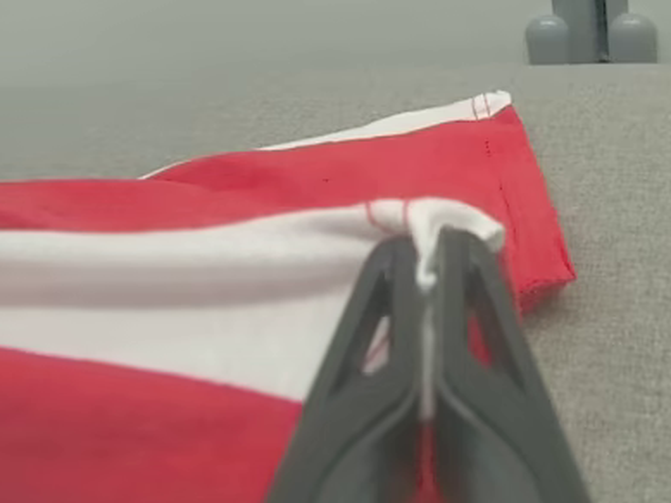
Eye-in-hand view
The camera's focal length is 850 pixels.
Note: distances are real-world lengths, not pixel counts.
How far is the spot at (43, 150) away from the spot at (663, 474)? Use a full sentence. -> A straight line from the spot at (43, 150) to the spot at (663, 474) would be 35.5 cm long.
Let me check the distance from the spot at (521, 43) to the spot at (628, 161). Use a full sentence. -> distance from the spot at (521, 43) to the spot at (628, 161) is roughly 45.5 cm
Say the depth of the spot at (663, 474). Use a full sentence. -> The distance from the camera to the spot at (663, 474) is 21.4 cm.
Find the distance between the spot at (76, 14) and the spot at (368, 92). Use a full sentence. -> As the crow flies, the spot at (76, 14) to the spot at (368, 92) is 59.9 cm.
